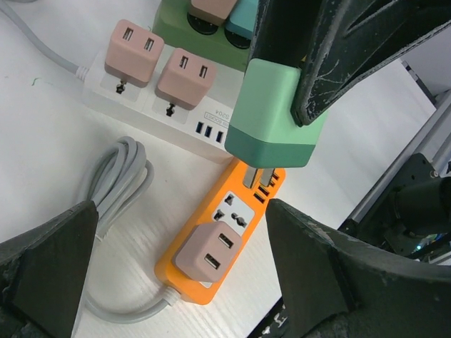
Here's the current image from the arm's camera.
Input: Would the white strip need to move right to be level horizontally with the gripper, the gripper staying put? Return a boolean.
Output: true
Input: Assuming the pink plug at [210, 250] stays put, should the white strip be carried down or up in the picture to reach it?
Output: down
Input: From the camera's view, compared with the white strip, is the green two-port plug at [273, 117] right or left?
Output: right
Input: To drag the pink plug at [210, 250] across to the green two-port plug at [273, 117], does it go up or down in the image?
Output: up
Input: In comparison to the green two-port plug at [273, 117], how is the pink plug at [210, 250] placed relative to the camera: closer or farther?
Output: farther
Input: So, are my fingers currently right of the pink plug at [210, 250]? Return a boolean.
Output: false
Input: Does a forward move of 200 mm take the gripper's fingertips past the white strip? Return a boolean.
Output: true
